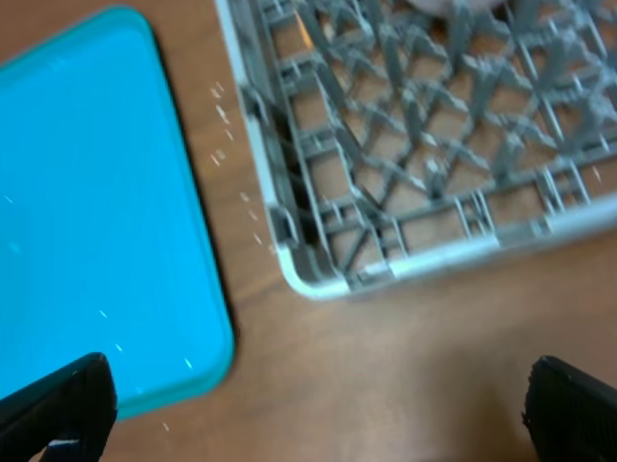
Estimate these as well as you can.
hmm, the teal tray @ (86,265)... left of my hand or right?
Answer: Left.
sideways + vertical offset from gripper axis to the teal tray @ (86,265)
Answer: 24.6 cm to the left, 16.2 cm down.
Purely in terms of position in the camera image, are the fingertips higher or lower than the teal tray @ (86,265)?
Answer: Lower.
